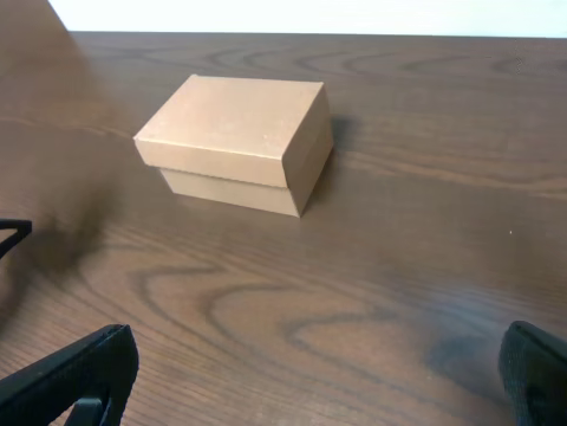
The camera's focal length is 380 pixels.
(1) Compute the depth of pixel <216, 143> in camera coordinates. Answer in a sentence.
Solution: The estimated depth of pixel <216, 143> from the camera is 16.7 inches.
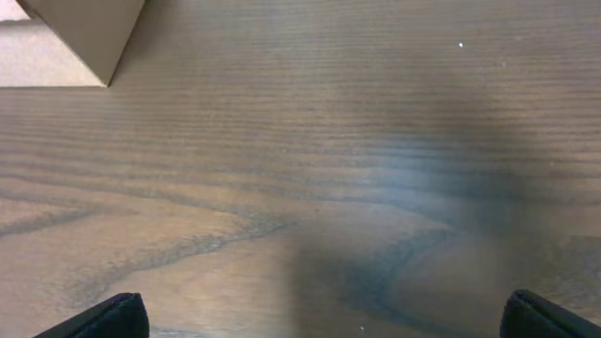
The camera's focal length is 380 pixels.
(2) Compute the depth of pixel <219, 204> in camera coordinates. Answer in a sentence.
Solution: The estimated depth of pixel <219, 204> from the camera is 8.1 inches.
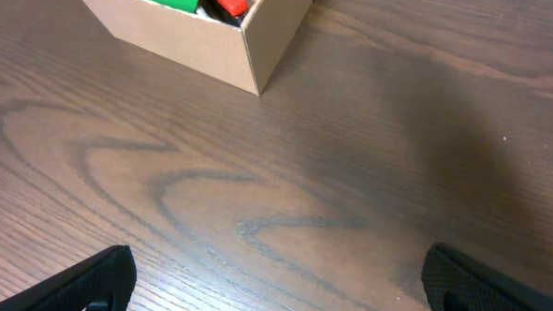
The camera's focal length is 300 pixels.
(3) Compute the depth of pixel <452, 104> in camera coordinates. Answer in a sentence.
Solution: The estimated depth of pixel <452, 104> from the camera is 11.7 inches.
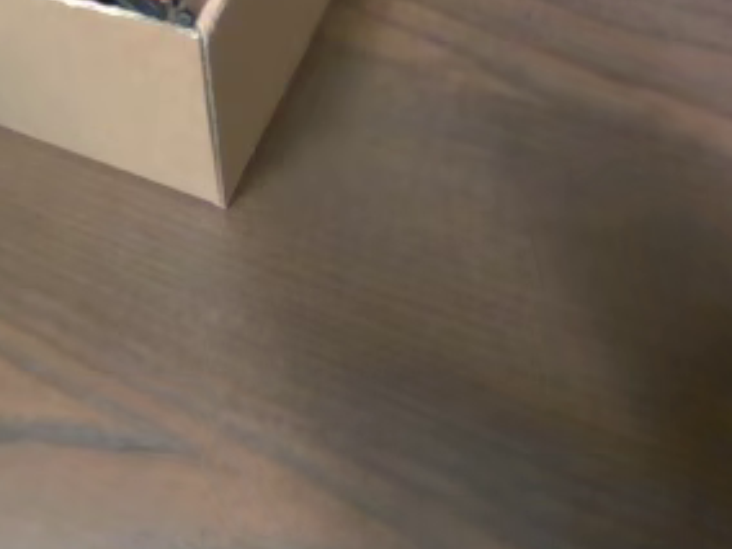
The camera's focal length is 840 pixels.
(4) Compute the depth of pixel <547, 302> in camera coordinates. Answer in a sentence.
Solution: The estimated depth of pixel <547, 302> from the camera is 12.5 inches.
